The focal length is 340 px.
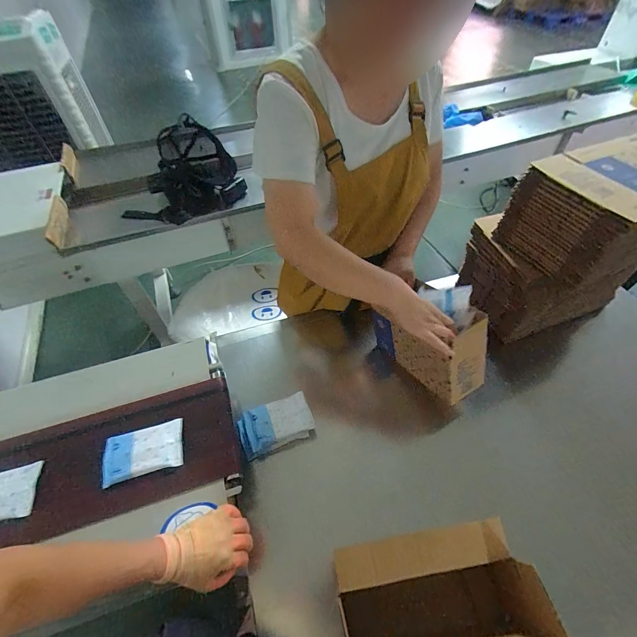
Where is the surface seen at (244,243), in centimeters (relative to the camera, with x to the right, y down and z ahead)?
(-27.1, -27.7, 123.3)

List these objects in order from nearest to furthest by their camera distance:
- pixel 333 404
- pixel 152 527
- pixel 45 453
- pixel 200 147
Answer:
1. pixel 152 527
2. pixel 45 453
3. pixel 333 404
4. pixel 200 147

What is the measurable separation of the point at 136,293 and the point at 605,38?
9.059 feet

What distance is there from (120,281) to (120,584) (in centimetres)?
108.3

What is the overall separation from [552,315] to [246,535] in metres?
0.792

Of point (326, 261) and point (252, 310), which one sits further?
point (252, 310)

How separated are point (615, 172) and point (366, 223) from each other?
0.446 metres

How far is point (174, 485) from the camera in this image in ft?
2.043

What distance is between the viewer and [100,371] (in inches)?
28.36

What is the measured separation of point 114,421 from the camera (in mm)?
656

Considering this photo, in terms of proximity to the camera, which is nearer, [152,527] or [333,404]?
[152,527]

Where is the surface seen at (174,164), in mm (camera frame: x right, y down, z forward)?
(-494, -528, 1152)

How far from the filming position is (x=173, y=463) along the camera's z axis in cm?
59.0

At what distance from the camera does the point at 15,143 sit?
1.441m

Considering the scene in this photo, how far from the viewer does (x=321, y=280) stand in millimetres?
590

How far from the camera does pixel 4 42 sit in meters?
1.422

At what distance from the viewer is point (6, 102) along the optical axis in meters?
1.315

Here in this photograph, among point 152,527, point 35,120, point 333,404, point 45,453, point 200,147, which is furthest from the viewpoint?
point 35,120

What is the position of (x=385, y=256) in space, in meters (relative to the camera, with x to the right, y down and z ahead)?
(0.155, -0.143, 0.779)

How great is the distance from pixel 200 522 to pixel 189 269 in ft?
5.033

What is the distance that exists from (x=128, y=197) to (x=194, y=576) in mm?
1175

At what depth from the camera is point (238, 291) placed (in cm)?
123.1

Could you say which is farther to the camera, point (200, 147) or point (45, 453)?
point (200, 147)
